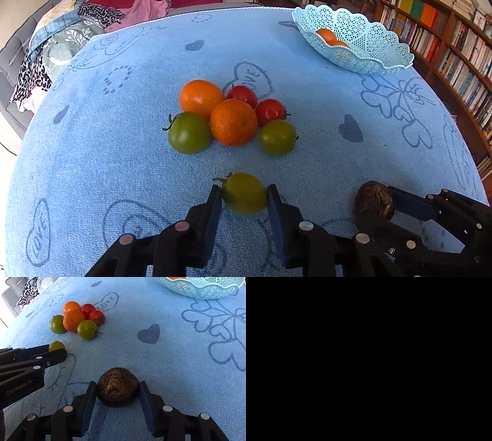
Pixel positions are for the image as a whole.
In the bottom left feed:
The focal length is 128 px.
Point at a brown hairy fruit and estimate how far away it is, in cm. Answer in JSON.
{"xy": [117, 387], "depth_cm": 10.8}
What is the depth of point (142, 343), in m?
0.162
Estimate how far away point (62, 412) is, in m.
0.071
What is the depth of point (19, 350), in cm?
13.9
